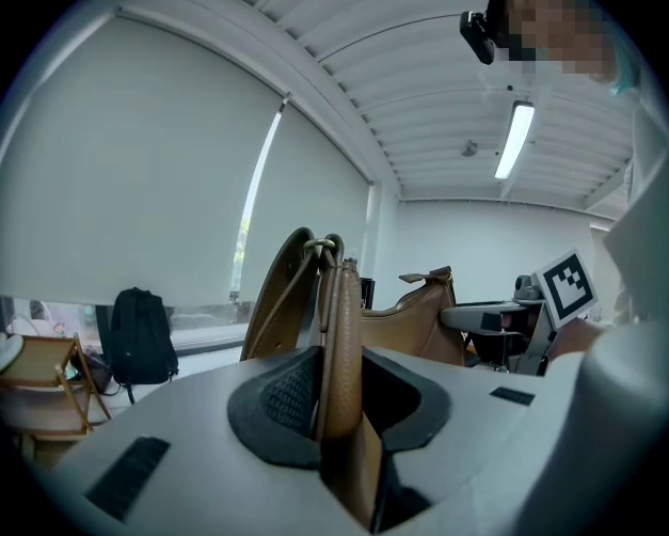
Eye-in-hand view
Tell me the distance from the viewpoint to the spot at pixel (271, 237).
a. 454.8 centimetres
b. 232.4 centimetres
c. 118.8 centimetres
c
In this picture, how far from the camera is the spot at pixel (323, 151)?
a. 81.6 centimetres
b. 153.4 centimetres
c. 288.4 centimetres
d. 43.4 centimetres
b
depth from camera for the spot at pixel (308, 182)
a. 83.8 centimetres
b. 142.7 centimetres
b
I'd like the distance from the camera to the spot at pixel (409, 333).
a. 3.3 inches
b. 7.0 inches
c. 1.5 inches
b
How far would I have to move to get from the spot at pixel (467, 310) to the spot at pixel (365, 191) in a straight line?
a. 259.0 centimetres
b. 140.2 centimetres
a
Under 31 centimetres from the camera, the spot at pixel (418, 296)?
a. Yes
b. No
a
